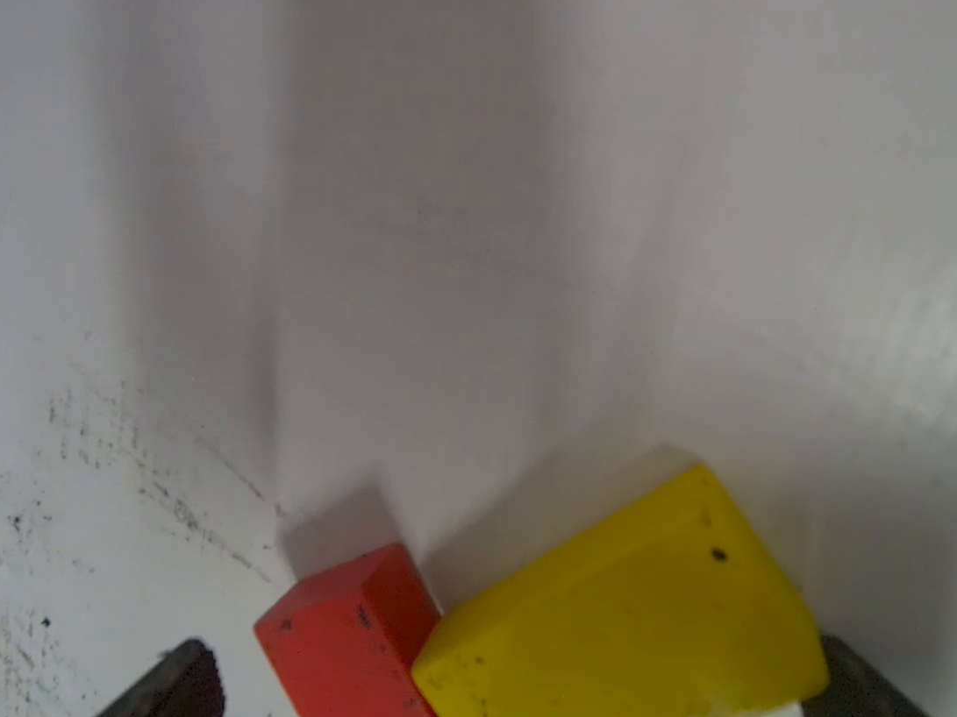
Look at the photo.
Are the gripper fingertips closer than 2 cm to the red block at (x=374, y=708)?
No
